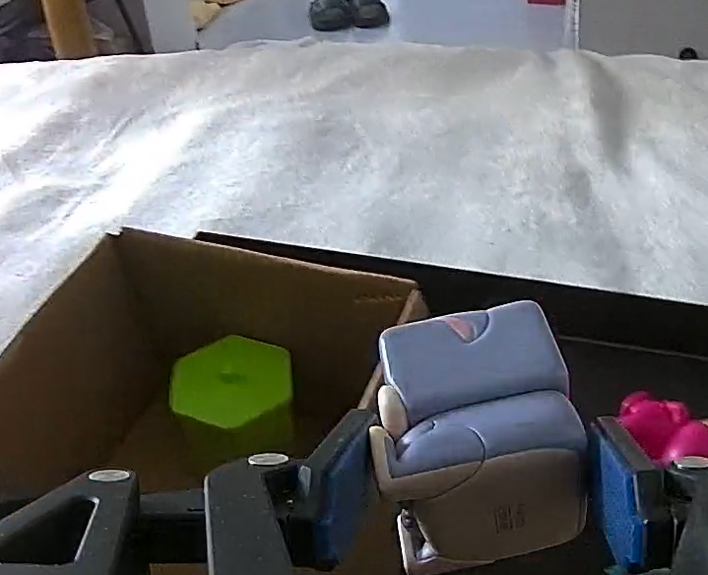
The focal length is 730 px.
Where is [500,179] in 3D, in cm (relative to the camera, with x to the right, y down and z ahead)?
(10.3, -7.7, 51.0)

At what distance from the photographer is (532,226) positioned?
459mm

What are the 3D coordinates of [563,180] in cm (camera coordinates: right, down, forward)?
(14.7, -7.5, 49.7)

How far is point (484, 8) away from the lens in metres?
2.092

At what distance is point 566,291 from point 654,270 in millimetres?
96

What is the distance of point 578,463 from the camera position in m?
0.115

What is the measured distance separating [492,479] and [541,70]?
1.927ft

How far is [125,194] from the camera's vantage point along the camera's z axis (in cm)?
57.0

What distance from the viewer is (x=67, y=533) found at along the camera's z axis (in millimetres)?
85

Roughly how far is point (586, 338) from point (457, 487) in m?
0.259

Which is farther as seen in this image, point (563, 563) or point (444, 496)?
point (563, 563)

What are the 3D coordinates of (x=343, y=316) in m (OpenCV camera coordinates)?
(-0.004, 0.011, 0.287)

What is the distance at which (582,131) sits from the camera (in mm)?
546

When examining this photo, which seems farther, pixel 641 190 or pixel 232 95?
pixel 232 95

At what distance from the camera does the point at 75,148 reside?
664 millimetres

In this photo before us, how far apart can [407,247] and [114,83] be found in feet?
1.586

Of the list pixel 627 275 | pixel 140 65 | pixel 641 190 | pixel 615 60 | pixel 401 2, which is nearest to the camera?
pixel 627 275

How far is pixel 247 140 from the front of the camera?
0.615 metres

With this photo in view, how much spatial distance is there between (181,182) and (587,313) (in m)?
0.353

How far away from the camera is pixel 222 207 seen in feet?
1.736

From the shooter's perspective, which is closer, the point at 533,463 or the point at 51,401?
the point at 533,463

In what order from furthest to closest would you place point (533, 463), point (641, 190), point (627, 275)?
point (641, 190) → point (627, 275) → point (533, 463)

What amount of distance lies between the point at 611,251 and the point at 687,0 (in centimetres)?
123.0
